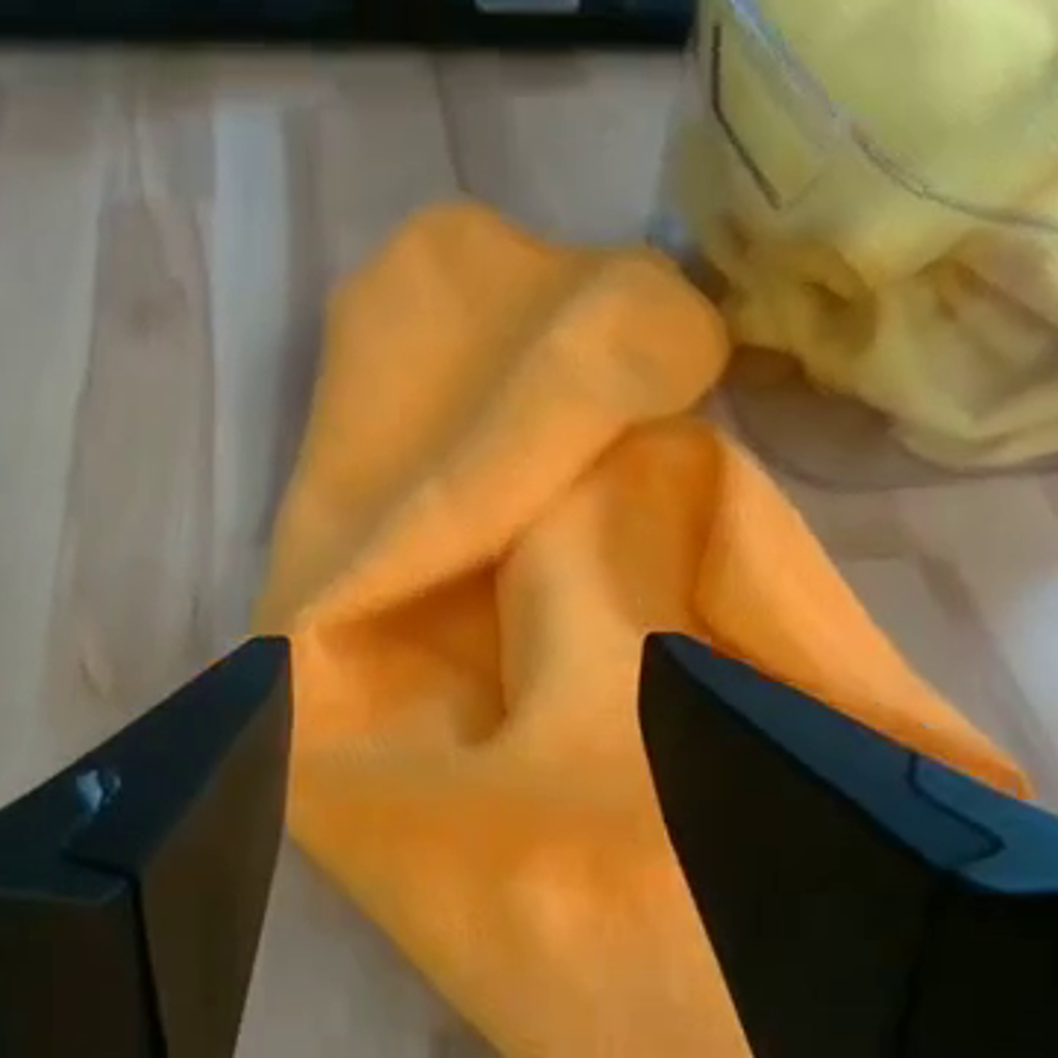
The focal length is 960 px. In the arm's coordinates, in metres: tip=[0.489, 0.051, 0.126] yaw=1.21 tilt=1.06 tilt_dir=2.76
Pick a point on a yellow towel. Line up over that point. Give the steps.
Yellow towel: pixel (971, 171)
Where the gripper would land: (428, 973)
Offset right in the image ≈ 0.129 m
Offset up in the image ≈ 0.158 m
Image right, in the arm's axes = (cos(yaw), sin(yaw)) = (cos(1.21), sin(1.21)) = (0.353, 0.936)
Image up, in the arm's axes = (-sin(yaw), cos(yaw)) = (-0.936, 0.353)
Move = offset right * image right + offset up * image up = 0.129 * (0.353, 0.936) + 0.158 * (-0.936, 0.353) = (-0.102, 0.177) m
Target = tip + move = (0.489, 0.051) + (-0.102, 0.177) = (0.387, 0.228) m
Distance to move = sqrt((-0.102)^2 + 0.177^2) = 0.204 m
Already lined up (within 0.02 m)? 0.204 >= 0.02, so no
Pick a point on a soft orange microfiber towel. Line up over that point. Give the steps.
Soft orange microfiber towel: pixel (533, 518)
Where the gripper would land: (428, 973)
Offset right in the image ≈ 0.028 m
Offset up in the image ≈ 0.107 m
Image right, in the arm's axes = (cos(yaw), sin(yaw)) = (cos(1.21), sin(1.21)) = (0.353, 0.936)
Image up, in the arm's axes = (-sin(yaw), cos(yaw)) = (-0.936, 0.353)
Move = offset right * image right + offset up * image up = 0.028 * (0.353, 0.936) + 0.107 * (-0.936, 0.353) = (-0.090, 0.064) m
Target = tip + move = (0.489, 0.051) + (-0.090, 0.064) = (0.399, 0.115) m
Distance to move = sqrt((-0.090)^2 + 0.064^2) = 0.110 m
Already lined up (within 0.02 m)? 0.110 >= 0.02, so no
